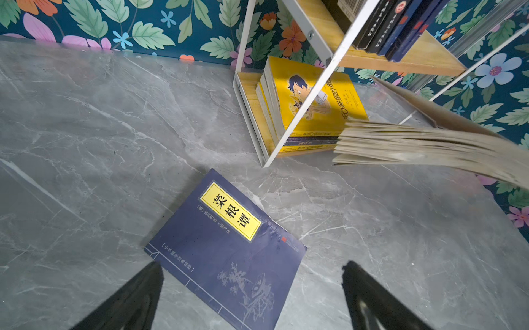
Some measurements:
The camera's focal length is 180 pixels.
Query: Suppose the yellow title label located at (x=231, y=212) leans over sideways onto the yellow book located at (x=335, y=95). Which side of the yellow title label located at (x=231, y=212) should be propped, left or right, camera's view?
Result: Right
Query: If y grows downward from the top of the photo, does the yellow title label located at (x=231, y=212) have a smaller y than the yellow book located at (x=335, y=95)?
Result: No
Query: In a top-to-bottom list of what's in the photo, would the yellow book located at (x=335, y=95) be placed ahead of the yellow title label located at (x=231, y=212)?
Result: Yes
